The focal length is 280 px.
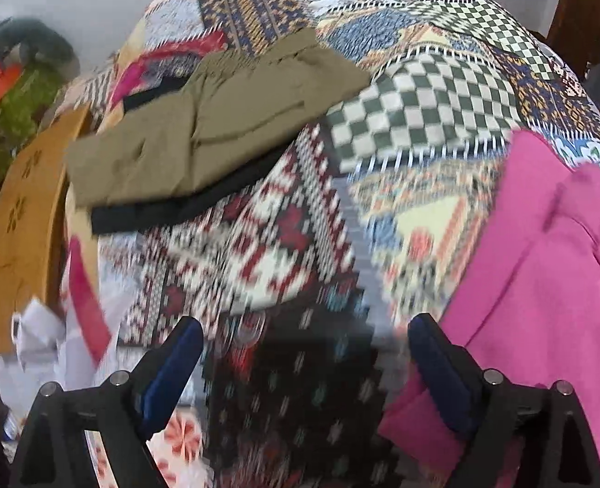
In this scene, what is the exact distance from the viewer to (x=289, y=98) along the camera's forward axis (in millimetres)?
237

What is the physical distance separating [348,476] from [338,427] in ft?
0.076

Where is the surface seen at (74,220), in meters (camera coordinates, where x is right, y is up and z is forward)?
(-0.258, 0.026, 0.248)

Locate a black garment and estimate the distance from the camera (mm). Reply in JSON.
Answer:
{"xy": [185, 209], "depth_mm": 251}

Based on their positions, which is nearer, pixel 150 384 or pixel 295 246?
pixel 150 384

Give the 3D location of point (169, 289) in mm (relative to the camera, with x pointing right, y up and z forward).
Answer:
(-116, -41, 232)

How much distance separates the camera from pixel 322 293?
13.6 cm

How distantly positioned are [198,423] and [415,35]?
37.9 cm

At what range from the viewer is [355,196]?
171 mm

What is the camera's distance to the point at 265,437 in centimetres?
11.4

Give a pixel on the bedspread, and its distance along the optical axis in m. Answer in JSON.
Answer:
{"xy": [286, 241], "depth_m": 0.172}

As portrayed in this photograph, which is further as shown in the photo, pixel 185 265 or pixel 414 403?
pixel 185 265

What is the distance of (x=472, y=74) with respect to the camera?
0.603 ft

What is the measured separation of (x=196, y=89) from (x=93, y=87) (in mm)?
548

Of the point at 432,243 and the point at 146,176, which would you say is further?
the point at 146,176

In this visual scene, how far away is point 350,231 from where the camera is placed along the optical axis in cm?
15.5

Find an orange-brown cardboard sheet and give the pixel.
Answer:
(19, 232)

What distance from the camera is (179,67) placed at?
0.346 meters

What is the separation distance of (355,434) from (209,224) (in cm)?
20.2

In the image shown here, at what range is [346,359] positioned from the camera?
0.112 m
